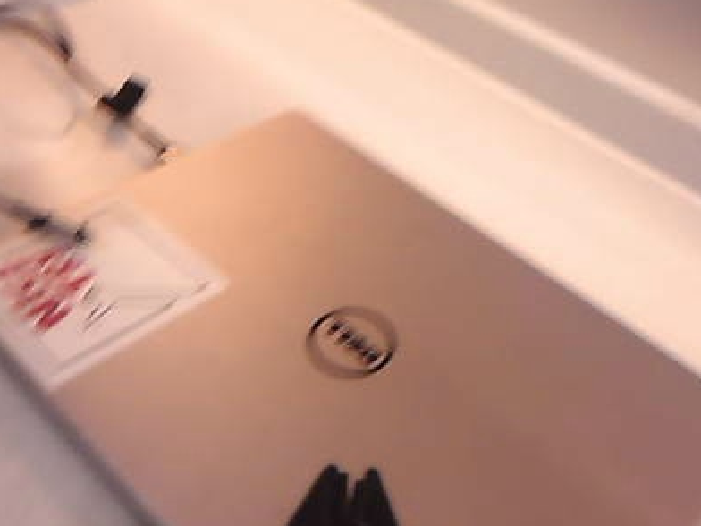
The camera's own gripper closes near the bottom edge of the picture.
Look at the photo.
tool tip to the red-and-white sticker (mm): 326
